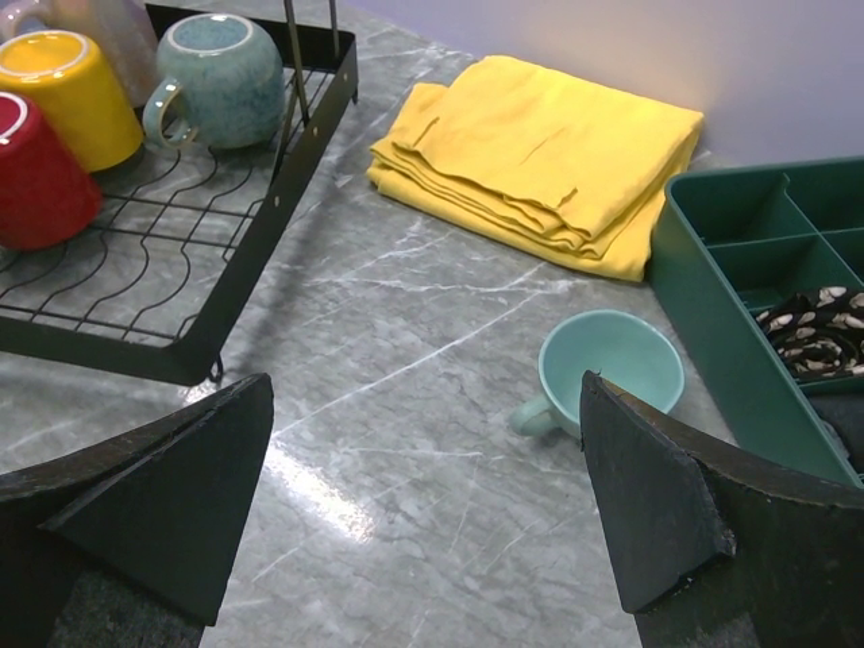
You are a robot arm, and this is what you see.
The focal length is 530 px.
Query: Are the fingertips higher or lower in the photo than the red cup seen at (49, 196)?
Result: lower
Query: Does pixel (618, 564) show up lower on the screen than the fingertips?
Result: yes
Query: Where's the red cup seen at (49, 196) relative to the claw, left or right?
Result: left
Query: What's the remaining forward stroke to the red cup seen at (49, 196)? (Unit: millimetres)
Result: 244mm
